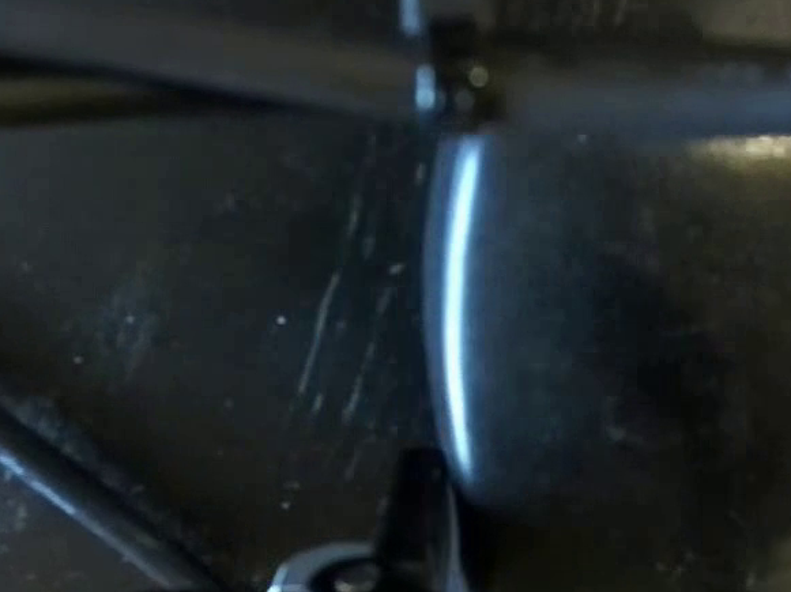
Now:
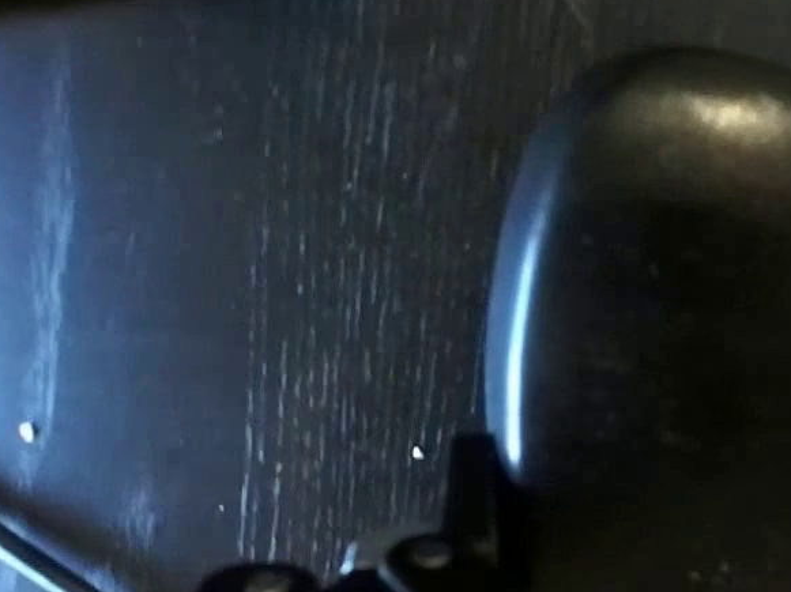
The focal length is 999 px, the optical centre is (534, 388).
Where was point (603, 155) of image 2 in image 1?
moved
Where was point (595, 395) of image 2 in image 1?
moved
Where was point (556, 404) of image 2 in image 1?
moved
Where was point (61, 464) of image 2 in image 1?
out of view
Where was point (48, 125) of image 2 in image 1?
out of view
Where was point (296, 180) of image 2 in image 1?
out of view
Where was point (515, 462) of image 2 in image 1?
moved
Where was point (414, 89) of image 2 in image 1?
out of view
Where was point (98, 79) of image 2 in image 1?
out of view
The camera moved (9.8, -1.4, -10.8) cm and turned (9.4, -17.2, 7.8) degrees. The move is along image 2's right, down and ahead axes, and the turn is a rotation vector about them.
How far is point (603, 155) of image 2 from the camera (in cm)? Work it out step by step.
Same point in image 1: it moved, so can't triangulate
Depth by eye ≈ 14.1 cm
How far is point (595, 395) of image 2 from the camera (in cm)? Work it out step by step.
Same point in image 1: it moved, so can't triangulate
Depth by eye ≈ 14.7 cm
